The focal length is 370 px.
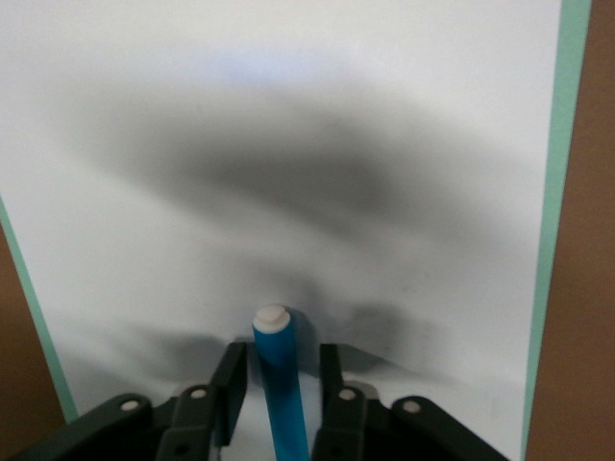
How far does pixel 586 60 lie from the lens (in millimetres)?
127

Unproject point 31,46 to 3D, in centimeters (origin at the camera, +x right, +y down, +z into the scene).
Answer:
(-9.9, -6.6, 13.1)

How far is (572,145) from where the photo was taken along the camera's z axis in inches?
5.34

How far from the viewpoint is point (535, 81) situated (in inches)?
5.08

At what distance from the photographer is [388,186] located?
14.2 centimetres

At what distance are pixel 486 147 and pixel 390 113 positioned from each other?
3.8 centimetres

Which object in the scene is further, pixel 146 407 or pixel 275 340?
pixel 275 340

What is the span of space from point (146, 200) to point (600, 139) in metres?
0.17

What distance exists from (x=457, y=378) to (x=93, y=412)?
14.3 cm

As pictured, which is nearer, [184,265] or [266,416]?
[184,265]

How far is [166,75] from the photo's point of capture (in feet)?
0.43

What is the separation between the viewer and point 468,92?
0.429 feet

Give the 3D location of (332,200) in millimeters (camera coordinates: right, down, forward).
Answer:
(9, -12, 144)

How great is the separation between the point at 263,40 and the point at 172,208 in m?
0.07

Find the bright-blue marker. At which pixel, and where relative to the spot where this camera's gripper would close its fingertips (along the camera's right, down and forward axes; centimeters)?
(281, 379), offset (-0.1, 0.1, -1.1)

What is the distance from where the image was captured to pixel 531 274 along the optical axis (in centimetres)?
15.0

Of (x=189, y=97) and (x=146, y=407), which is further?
(x=189, y=97)

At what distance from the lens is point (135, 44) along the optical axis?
0.424ft
